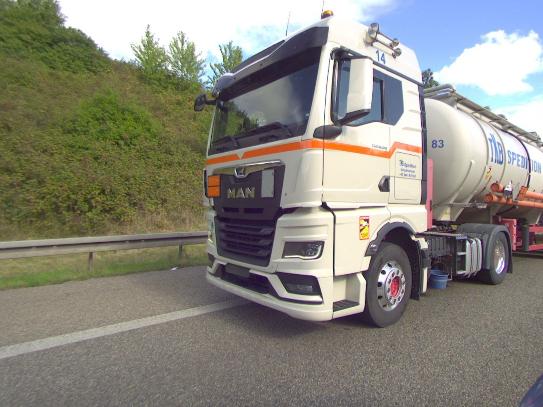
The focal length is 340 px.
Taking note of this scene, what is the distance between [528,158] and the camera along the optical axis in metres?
7.77

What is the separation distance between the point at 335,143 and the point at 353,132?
312 millimetres

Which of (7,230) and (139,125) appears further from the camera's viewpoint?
(139,125)

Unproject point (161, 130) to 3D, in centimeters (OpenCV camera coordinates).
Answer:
(-549, -352, 1729)

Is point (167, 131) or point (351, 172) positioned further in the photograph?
point (167, 131)

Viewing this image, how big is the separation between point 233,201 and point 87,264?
6.41 m

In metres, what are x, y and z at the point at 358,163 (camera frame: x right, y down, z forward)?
(0.94, -0.41, 3.66)

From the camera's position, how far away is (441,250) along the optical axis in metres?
5.22

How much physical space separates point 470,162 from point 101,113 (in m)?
12.7

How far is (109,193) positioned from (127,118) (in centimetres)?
408

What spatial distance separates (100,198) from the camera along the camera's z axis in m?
10.5

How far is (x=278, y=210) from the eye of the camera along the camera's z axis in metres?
3.72

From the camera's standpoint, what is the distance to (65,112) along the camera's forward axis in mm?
12611

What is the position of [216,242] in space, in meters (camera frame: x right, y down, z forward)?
(-0.78, 0.53, 4.91)

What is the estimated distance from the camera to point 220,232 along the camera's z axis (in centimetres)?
481

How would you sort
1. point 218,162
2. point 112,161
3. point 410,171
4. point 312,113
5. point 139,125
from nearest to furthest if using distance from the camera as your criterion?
point 312,113 < point 410,171 < point 218,162 < point 112,161 < point 139,125

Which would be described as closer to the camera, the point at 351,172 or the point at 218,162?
the point at 351,172

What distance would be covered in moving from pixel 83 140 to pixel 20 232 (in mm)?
3874

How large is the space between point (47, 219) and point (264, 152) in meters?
8.84

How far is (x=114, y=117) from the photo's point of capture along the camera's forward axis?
13697mm

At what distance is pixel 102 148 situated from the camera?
40.7 ft

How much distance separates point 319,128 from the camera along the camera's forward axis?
3.41 m

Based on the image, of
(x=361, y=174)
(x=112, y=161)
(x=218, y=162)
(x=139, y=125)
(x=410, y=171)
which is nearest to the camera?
(x=361, y=174)
